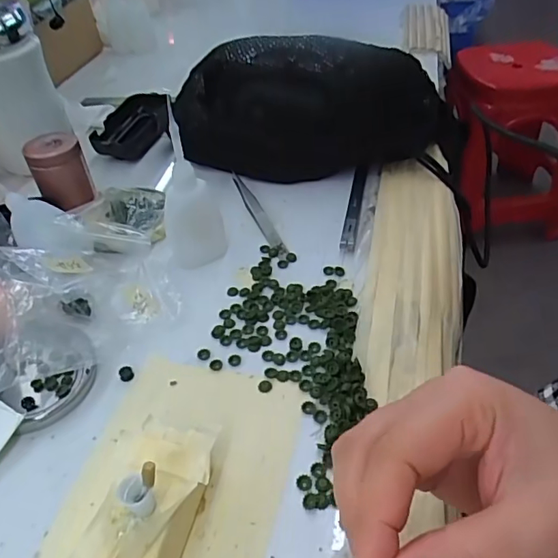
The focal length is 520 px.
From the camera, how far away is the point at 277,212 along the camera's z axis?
0.441 m

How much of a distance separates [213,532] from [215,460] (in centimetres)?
3.7

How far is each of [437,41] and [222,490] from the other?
675mm

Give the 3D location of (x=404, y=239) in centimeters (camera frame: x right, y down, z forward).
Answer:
(9.7, -3.0, 39.9)

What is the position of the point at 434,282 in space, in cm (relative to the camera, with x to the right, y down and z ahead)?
(11.1, 0.2, 36.7)

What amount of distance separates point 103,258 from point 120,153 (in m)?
0.161

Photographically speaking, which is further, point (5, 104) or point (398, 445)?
point (5, 104)

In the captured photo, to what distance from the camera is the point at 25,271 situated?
1.077ft

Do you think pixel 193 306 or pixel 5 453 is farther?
pixel 193 306

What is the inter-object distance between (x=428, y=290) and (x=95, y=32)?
65.0cm

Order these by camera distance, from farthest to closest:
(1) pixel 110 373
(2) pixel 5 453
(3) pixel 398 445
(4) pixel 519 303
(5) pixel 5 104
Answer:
1. (4) pixel 519 303
2. (5) pixel 5 104
3. (1) pixel 110 373
4. (2) pixel 5 453
5. (3) pixel 398 445

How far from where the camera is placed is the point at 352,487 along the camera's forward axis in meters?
0.181

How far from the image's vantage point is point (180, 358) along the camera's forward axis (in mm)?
335

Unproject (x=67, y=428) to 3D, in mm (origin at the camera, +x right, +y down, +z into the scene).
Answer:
(-125, 88, 303)

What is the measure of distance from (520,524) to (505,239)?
1467 millimetres

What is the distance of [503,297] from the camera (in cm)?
147.8

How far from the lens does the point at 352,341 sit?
33.3cm

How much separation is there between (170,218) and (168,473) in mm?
200

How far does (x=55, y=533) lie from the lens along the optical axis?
0.854 feet

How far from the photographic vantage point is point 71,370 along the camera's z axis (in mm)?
330

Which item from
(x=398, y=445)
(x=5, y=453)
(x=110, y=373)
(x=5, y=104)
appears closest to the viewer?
(x=398, y=445)

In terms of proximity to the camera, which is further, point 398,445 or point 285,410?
point 285,410

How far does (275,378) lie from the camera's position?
0.319 m
